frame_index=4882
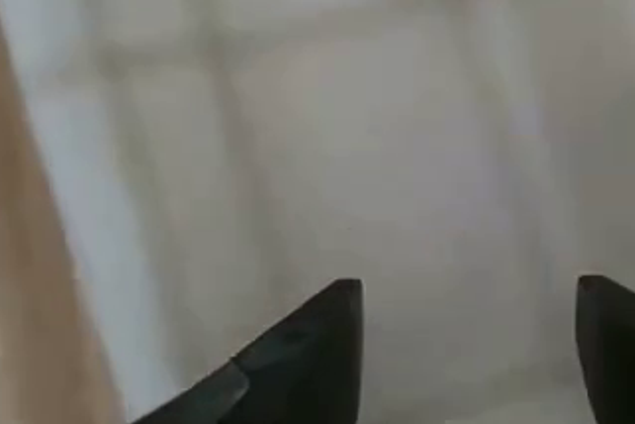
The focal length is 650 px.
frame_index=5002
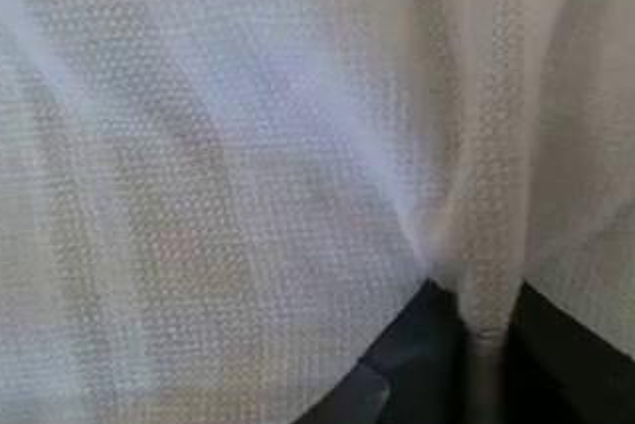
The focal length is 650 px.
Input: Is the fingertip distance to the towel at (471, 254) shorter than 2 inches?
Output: Yes
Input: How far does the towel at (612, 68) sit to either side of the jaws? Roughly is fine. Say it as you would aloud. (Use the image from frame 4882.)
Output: Right one inch
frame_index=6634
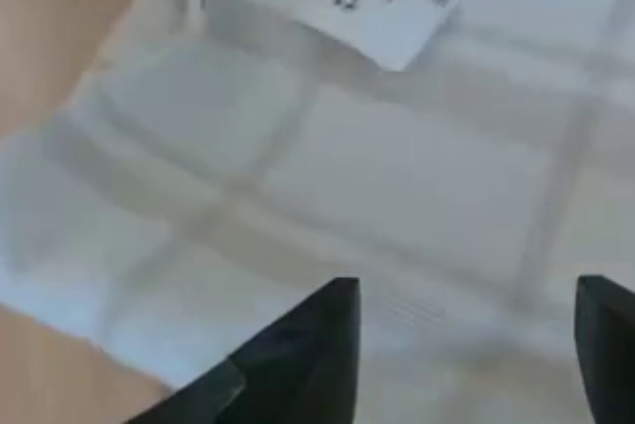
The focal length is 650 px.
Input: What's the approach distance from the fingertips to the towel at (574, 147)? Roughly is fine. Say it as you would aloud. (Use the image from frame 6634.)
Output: Four inches
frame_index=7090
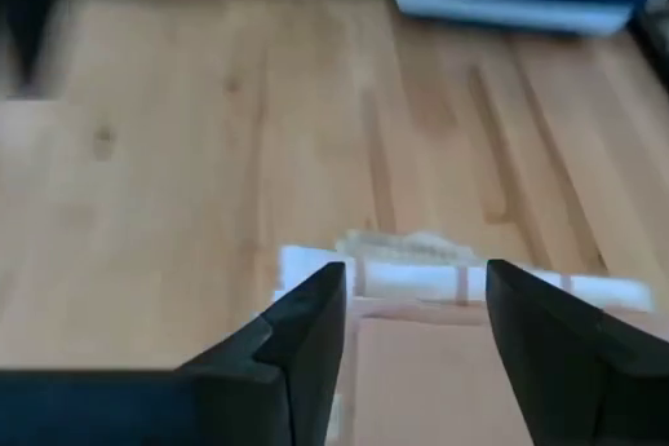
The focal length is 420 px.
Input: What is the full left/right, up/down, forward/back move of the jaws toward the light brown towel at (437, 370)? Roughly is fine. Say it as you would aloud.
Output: Right one inch / down four inches / forward three inches
